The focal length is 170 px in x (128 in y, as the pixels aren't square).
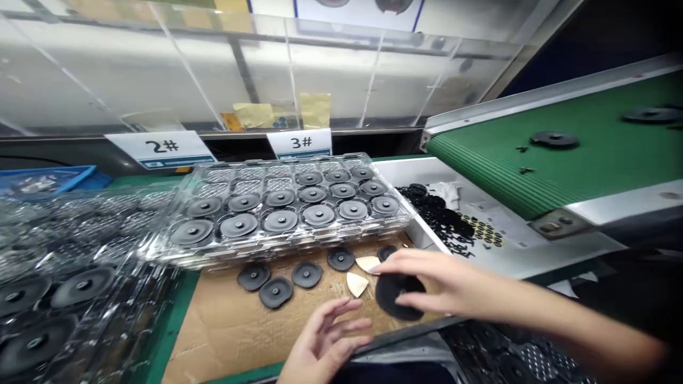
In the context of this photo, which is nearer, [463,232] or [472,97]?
[463,232]

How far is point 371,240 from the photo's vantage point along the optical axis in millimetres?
457

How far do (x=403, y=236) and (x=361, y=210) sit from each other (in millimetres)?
197

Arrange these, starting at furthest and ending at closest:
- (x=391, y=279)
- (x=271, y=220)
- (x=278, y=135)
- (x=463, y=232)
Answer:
(x=278, y=135) > (x=463, y=232) > (x=271, y=220) > (x=391, y=279)

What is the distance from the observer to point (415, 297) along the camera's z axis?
0.560 feet

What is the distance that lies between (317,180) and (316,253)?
0.238 m

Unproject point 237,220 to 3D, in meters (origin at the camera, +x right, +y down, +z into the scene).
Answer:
(-0.194, 0.072, 0.315)

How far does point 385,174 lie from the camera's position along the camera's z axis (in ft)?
1.971

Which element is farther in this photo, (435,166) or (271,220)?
(435,166)

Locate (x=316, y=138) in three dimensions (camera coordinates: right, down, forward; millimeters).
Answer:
(-80, -250, 588)

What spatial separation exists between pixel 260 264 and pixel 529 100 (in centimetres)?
86.3

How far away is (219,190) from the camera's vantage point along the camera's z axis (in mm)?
399

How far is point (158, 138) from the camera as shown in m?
0.486

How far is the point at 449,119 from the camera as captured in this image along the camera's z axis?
0.429 metres

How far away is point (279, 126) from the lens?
52.9cm

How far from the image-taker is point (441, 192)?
0.593m

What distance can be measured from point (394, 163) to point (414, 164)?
8.3 centimetres

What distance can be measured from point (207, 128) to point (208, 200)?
12.58 inches

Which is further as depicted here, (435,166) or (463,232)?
(435,166)

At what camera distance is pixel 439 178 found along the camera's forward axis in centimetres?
66.0

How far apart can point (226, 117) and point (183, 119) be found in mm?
110

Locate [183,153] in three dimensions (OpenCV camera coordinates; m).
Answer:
(-0.504, -0.166, 0.535)

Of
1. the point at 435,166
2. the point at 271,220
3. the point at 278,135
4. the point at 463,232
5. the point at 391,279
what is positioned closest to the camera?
the point at 391,279
